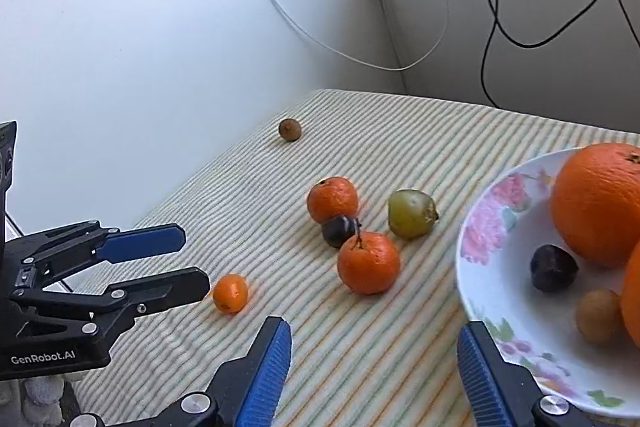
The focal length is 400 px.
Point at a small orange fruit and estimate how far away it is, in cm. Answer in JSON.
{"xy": [229, 293], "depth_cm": 25.1}
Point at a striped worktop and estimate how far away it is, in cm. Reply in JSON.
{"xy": [496, 145], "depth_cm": 31.5}
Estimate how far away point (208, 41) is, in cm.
41.0
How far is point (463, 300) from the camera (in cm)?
17.5
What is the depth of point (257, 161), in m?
0.419
